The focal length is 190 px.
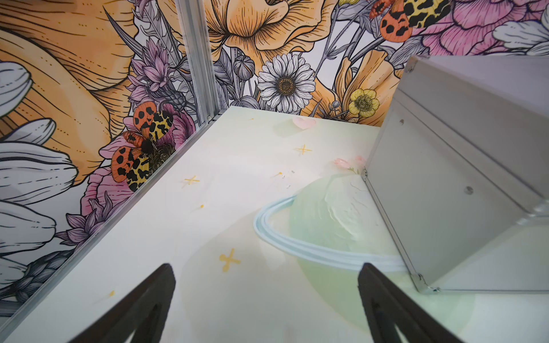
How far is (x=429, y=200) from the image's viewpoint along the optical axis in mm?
182

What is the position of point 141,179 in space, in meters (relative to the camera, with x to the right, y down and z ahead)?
(-0.230, 0.024, 0.348)

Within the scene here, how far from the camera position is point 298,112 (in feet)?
1.542

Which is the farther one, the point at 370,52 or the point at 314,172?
the point at 370,52

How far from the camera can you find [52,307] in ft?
0.582

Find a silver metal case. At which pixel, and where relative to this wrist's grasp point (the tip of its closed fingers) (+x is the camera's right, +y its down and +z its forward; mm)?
(461,177), offset (153, -41, 57)

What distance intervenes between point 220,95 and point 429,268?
49.3cm

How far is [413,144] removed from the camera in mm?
199

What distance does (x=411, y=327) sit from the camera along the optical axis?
0.063m

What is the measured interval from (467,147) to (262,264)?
8.03 inches

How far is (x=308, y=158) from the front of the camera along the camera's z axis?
34.4 cm

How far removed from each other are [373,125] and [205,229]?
0.402 metres

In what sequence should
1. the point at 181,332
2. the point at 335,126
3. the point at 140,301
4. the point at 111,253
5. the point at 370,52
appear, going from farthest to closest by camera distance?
the point at 335,126, the point at 370,52, the point at 111,253, the point at 181,332, the point at 140,301

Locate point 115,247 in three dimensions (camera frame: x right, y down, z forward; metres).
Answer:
(-0.176, 0.087, 0.220)

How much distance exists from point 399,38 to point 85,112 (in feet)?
1.612

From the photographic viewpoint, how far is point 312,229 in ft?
0.789

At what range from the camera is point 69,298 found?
0.601 ft

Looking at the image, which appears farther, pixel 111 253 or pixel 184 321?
pixel 111 253
